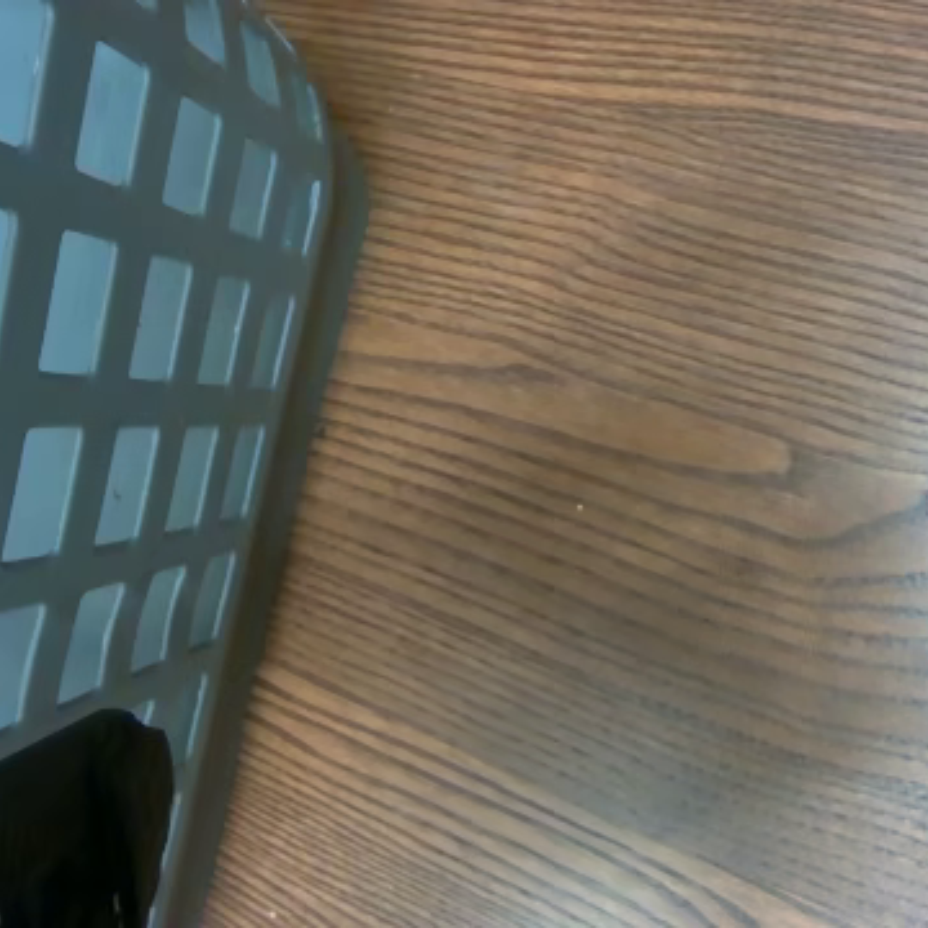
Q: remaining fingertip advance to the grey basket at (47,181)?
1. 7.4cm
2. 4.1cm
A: 1
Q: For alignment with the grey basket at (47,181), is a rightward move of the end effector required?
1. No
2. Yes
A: 1
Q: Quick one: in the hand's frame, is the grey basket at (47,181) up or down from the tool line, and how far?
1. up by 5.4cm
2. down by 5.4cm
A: 1
